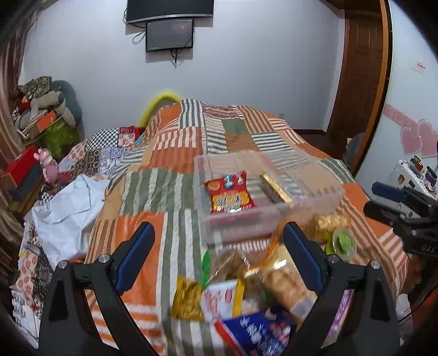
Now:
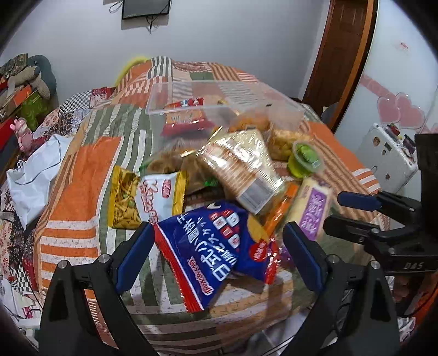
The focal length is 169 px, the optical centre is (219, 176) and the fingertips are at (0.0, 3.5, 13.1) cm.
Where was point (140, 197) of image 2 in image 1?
[204, 302]
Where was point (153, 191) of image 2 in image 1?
[217, 299]
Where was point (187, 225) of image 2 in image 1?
[249, 328]
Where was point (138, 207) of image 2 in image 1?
[203, 309]
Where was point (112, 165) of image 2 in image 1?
[162, 252]
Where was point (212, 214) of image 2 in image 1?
[271, 324]
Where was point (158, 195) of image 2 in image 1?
[222, 302]
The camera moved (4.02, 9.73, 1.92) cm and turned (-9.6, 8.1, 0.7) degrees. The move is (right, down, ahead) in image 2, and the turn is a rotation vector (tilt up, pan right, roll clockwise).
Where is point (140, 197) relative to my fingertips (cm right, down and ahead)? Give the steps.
Same point in image 1: (204, 302)
Lens distortion: too large to triangulate
Estimated depth ≈ 15.3 cm
Right of the camera ≈ -7.8 cm
Down from the camera ≈ 2.0 cm
From the fingertips = (right, down, depth) - fingertips = (-7.8, 2.0, 15.3) - (0.0, 3.5, 13.1) = (-7.8, -1.5, 2.2) cm
Between the fingers? no
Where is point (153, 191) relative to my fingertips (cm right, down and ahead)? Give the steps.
Same point in image 1: (217, 299)
Lens distortion: too large to triangulate
Estimated depth ≈ 15.6 cm
Right of the camera ≈ -6.4 cm
Down from the camera ≈ 1.4 cm
From the fingertips = (right, down, depth) - fingertips = (-6.4, 1.4, 15.6) - (0.0, 3.5, 13.1) = (-6.4, -2.1, 2.5) cm
Between the fingers? no
